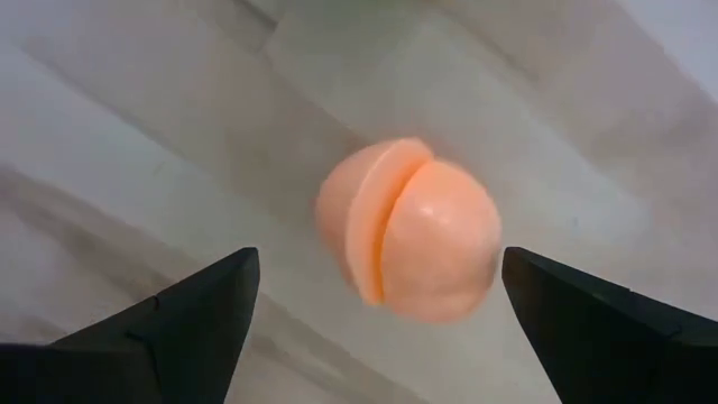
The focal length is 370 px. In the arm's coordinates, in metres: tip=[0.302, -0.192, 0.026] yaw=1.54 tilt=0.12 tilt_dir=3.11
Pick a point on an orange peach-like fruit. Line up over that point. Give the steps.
Orange peach-like fruit: pixel (410, 229)
Where the gripper would land: (392, 263)
Gap right in the picture ≈ 0.004 m
Gap up in the picture ≈ 0.013 m
Picture right, in the arm's axes = (cos(yaw), sin(yaw)) = (cos(1.54), sin(1.54)) = (0.031, 1.000)
Picture up, in the arm's axes = (-sin(yaw), cos(yaw)) = (-1.000, 0.031)
Move = gap right × picture right + gap up × picture up = 0.004 × (0.031, 1.000) + 0.013 × (-1.000, 0.031) = (-0.013, 0.004) m
Target = tip + move = (0.302, -0.192) + (-0.013, 0.004) = (0.289, -0.188) m
Distance to move = √((-0.013)² + 0.004²) = 0.014 m
Lined up before moving (within 0.02 m)? 0.014 < 0.02, so yes
